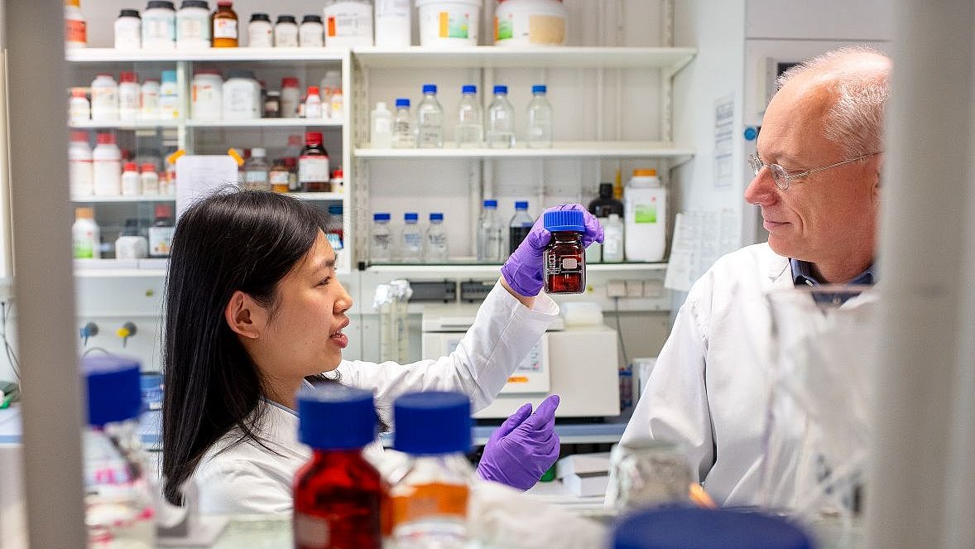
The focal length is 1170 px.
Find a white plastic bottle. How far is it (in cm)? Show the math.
Pixel: (645, 217)
Edges: (645, 170), (645, 261)
Apparent size = 261 − 170 = 91 px
Physical size ≈ 20.2 cm
Distance from the camera = focal length × physical size / apparent size = 1170 × 20.2 / 91 = 259.7 cm
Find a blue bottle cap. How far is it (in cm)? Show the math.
Pixel: (335, 416)
Edges: (299, 411), (376, 422)
Apparent size = √((376 − 299)² + (422 − 411)²) = 78 px
Physical size ≈ 5.4 cm
Distance from the camera = focal length × physical size / apparent size = 1170 × 5.4 / 78 = 81.0 cm
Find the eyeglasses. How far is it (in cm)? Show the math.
Pixel: (788, 176)
Edges: (755, 173), (881, 151)
Apparent size = √((881 − 755)² + (173 − 151)²) = 128 px
Physical size ≈ 15.9 cm
Distance from the camera = focal length × physical size / apparent size = 1170 × 15.9 / 128 = 145.3 cm
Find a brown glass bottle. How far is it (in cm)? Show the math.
Pixel: (564, 252)
Edges: (564, 209), (564, 292)
Apparent size = 292 − 209 = 83 px
Physical size ≈ 10.9 cm
Distance from the camera = focal length × physical size / apparent size = 1170 × 10.9 / 83 = 153.7 cm
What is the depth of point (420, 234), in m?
2.73
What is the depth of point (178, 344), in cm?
137.2
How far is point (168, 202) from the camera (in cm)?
255.1
